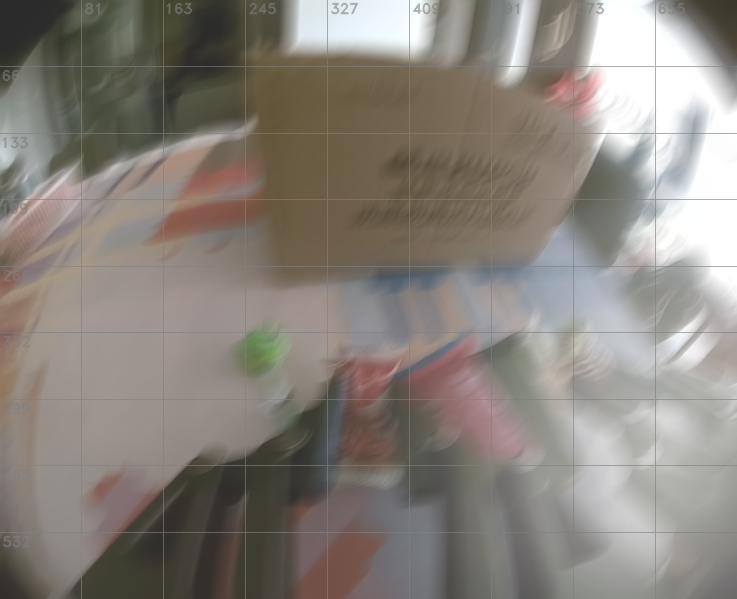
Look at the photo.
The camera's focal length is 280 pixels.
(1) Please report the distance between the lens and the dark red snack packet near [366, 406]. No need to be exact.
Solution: Approximately 0.12 metres.
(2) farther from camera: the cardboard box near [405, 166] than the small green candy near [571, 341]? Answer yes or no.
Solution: No.
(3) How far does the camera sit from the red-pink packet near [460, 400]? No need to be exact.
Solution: Approximately 0.13 metres.
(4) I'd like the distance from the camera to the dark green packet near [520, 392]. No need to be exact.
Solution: Approximately 0.13 metres.
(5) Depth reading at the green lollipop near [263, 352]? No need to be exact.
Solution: Approximately 0.14 metres.
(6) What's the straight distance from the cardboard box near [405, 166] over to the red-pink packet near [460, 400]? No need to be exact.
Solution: Approximately 0.12 metres.
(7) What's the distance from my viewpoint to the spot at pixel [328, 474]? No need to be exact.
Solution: Approximately 0.07 metres.
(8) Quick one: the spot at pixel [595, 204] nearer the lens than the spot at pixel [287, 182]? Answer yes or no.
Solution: No.
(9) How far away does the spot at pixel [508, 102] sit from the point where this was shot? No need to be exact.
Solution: Approximately 0.11 metres.
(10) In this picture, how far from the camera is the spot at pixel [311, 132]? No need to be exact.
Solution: Approximately 0.11 metres.
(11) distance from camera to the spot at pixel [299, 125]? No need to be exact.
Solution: Approximately 0.11 metres.
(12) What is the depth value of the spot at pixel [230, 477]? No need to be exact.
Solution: Approximately 0.07 metres.
